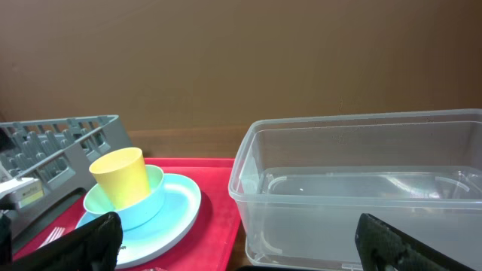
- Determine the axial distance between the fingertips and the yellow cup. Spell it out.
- twenty-one centimetres
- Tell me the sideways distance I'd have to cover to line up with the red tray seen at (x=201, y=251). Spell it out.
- left by five centimetres
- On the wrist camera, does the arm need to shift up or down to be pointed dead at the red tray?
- down
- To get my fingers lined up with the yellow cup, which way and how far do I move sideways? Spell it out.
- left by seventeen centimetres
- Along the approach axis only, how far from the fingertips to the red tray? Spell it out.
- fourteen centimetres
